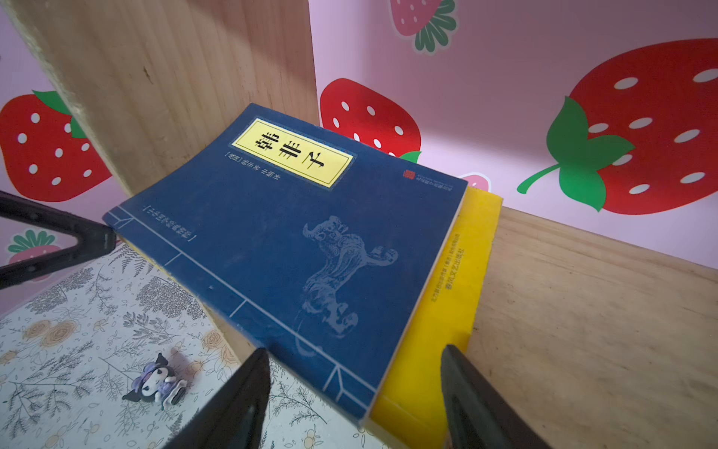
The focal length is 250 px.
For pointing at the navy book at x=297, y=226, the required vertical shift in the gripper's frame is up.
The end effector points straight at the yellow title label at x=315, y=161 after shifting 2 centimeters to the left and 4 centimeters up.
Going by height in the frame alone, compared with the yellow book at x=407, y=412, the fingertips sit higher.
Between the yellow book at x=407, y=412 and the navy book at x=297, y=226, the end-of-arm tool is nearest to the yellow book.
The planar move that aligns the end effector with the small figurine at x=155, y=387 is 24 centimeters to the left and 21 centimeters down.
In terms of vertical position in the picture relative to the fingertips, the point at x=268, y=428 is further down.
